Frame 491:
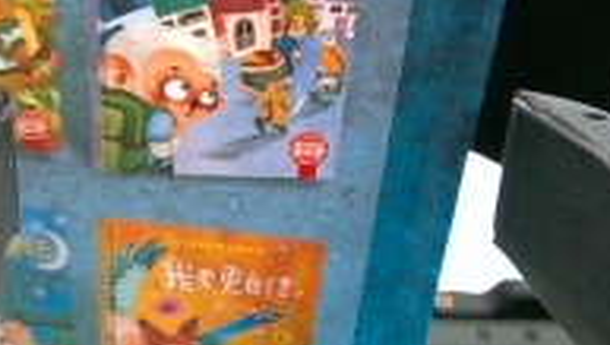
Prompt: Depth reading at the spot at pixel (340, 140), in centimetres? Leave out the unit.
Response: 9.2

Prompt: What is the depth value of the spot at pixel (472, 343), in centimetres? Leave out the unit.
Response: 16.8

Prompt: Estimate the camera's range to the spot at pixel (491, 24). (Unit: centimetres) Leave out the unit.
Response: 9.4

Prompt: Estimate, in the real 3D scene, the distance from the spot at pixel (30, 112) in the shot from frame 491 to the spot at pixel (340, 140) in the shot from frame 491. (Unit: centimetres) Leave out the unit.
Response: 4.2

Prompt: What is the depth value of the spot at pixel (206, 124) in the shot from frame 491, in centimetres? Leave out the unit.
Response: 9.0

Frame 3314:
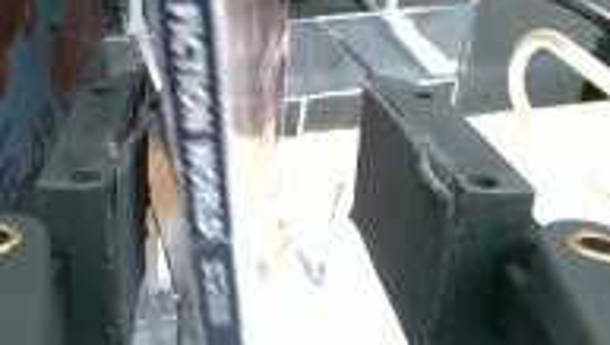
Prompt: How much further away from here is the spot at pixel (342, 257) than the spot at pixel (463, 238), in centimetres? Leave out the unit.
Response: 27.8

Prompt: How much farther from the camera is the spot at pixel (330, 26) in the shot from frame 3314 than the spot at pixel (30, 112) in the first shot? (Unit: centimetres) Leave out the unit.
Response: 19.8

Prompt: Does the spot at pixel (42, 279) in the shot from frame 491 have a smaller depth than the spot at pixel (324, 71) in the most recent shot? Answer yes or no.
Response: Yes

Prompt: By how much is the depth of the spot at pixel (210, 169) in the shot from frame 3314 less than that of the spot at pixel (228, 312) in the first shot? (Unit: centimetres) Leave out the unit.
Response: 4.9

